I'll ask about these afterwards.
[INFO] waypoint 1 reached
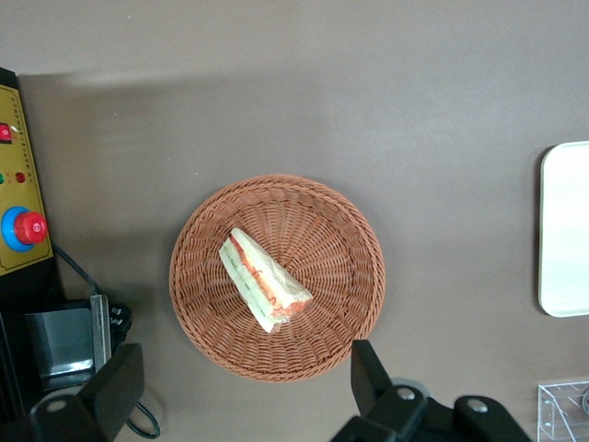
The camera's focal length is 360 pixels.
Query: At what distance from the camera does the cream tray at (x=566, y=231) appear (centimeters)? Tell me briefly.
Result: 53.4cm, roughly.
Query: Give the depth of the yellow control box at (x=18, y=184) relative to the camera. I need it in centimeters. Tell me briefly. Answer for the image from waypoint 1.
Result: That's 43.3cm.
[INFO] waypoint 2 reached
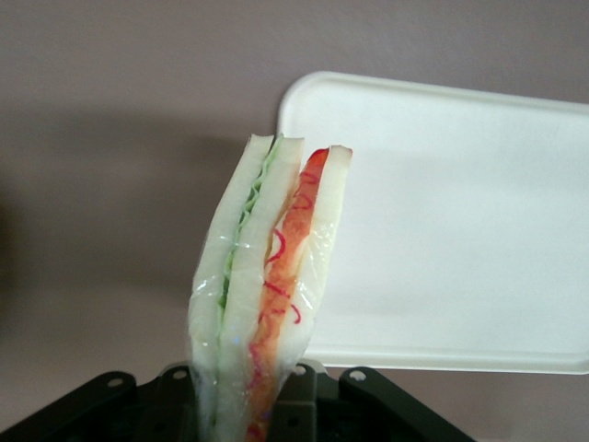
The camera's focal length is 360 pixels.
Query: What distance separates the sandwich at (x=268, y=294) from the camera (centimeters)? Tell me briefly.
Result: Somewhere near 11.8cm.
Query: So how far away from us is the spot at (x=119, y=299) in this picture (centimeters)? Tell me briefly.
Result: I'd say 31.3cm.
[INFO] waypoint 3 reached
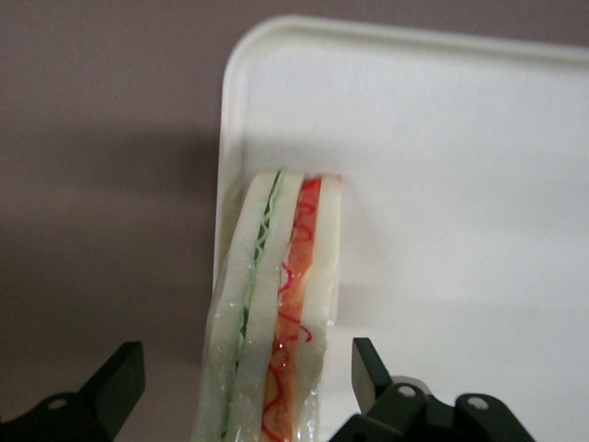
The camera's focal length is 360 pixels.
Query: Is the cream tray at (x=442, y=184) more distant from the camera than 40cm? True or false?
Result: False.
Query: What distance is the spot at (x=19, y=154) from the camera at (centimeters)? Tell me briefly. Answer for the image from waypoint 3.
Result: Close to 20.3cm.
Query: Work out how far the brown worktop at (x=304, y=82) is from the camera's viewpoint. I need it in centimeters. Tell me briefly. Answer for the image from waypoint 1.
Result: Maybe 49.4cm.
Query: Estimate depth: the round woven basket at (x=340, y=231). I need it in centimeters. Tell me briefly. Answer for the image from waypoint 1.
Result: Depth: 50.7cm.
